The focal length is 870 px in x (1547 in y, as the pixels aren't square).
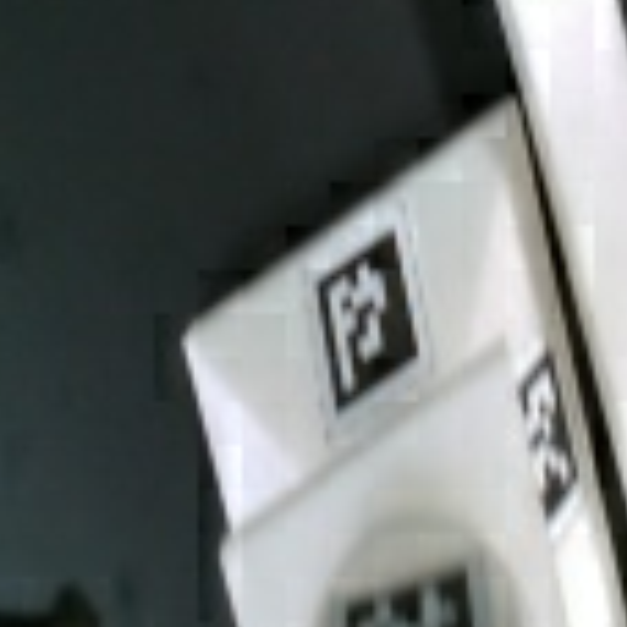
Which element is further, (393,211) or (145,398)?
(145,398)

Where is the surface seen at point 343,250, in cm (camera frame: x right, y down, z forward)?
(0.7, -0.8, 20.2)

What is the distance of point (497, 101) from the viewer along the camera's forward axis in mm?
206

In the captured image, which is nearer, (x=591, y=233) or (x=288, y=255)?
(x=591, y=233)

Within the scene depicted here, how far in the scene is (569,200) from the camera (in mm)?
177

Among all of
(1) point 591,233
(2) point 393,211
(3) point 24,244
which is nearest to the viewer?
(1) point 591,233

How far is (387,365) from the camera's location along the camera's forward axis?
0.192 m

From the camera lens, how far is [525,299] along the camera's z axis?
0.195 metres

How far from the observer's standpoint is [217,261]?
0.714 ft

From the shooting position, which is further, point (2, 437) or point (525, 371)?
point (2, 437)

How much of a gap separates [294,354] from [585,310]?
0.216 ft

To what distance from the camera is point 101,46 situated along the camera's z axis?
8.43 inches

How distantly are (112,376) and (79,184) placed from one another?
0.028m

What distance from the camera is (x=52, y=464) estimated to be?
22.8 centimetres

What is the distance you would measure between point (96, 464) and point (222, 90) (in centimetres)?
6.2

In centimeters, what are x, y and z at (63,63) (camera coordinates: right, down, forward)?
(-5.9, -3.4, 21.5)

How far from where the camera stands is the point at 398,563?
0.483 ft

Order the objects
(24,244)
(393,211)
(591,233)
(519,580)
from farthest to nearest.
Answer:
(24,244) → (393,211) → (591,233) → (519,580)

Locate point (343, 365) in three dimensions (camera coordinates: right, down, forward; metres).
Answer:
(0.007, 0.007, 0.196)

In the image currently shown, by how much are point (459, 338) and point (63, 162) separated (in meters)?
0.099

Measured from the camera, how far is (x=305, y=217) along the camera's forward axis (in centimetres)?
21.4
